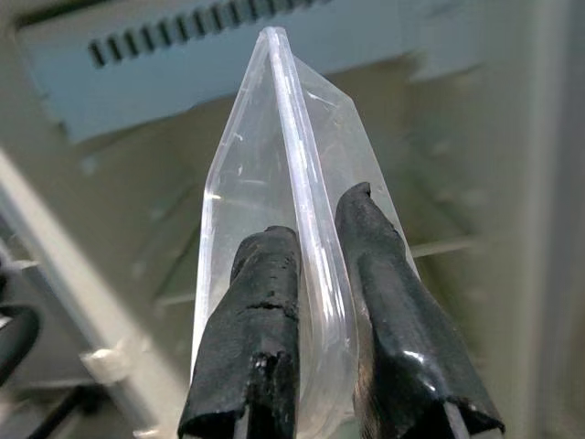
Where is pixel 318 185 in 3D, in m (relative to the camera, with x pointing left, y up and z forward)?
(-0.007, 0.008, 0.091)

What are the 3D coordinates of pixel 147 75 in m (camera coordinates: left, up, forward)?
(0.119, 0.117, 0.303)

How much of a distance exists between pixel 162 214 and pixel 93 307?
0.531ft

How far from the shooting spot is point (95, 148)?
1.207ft

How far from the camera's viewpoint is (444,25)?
0.274 meters

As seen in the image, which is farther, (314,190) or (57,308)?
(57,308)

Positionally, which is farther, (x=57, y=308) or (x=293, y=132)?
(x=57, y=308)

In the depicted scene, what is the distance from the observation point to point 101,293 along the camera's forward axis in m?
0.348

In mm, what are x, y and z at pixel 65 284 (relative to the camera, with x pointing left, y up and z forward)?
(194, -58, 316)

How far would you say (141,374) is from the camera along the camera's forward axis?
377mm

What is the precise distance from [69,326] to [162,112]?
0.693 ft

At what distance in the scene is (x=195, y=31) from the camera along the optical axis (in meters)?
0.284

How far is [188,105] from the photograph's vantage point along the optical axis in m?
0.315

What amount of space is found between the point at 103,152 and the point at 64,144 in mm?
50

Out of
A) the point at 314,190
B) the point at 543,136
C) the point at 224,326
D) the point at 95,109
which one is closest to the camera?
the point at 224,326

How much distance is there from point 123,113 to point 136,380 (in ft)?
0.851

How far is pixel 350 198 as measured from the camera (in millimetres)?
94

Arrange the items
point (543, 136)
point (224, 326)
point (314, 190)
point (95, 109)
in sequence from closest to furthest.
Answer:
point (224, 326) → point (314, 190) → point (543, 136) → point (95, 109)

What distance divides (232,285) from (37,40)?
0.321 m

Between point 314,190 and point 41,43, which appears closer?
point 314,190

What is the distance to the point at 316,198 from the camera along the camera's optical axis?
0.089 meters

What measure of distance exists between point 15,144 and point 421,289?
332 mm

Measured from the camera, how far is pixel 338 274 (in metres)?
0.076
